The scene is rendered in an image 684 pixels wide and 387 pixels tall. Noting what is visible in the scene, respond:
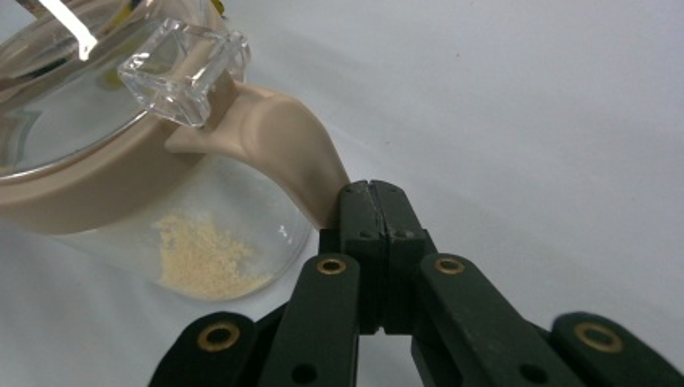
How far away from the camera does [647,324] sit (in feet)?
0.364

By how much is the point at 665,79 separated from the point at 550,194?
0.078 metres

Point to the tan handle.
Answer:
(291, 152)

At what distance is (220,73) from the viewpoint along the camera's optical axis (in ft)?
0.231

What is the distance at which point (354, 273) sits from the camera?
0.216ft

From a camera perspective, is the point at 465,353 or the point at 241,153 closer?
the point at 465,353

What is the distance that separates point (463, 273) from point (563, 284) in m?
0.080

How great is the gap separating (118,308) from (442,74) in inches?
7.75

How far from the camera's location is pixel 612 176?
13.7cm

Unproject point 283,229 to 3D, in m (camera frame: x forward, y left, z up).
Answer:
(0.161, 0.027, -0.017)

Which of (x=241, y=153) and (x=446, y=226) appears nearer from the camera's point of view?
(x=241, y=153)

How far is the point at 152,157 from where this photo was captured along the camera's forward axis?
76 millimetres

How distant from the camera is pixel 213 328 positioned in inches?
2.19

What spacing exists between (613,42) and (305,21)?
178 mm

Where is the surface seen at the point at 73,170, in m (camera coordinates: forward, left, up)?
(0.072, 0.055, 0.005)

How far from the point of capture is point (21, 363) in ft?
0.523

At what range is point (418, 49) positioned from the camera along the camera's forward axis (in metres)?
0.199

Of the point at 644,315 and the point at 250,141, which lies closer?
the point at 250,141
